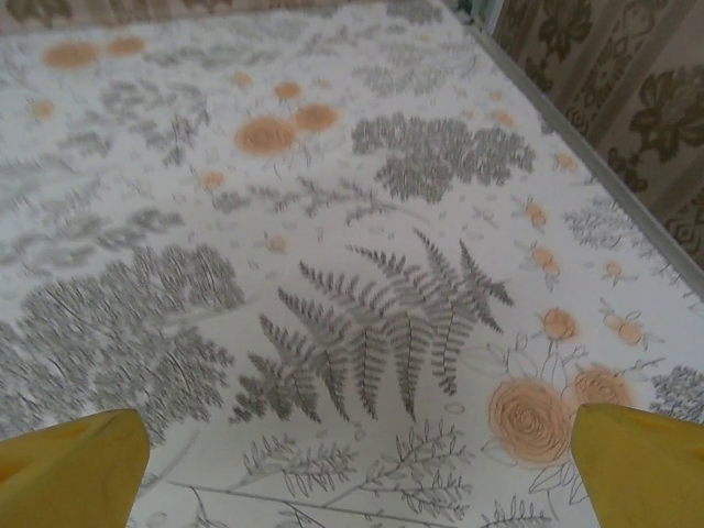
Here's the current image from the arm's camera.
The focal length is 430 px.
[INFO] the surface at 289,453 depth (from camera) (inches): 7.3
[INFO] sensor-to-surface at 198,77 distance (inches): 13.1
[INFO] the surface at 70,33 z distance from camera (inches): 13.9
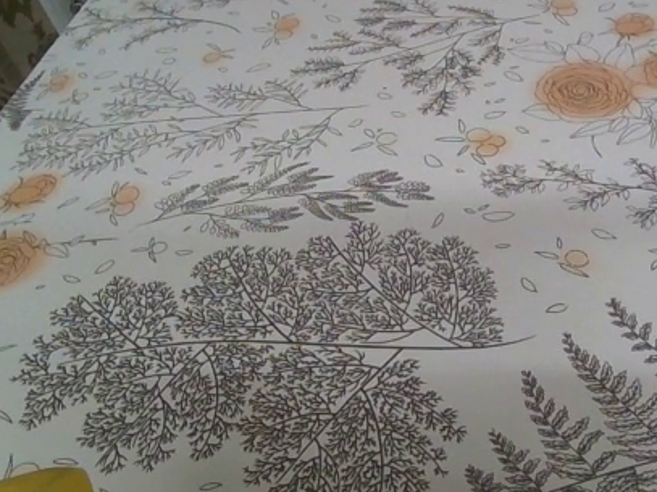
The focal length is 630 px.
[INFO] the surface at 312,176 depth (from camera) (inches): 9.9
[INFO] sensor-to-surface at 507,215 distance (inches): 8.6
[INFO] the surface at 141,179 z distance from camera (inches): 10.6
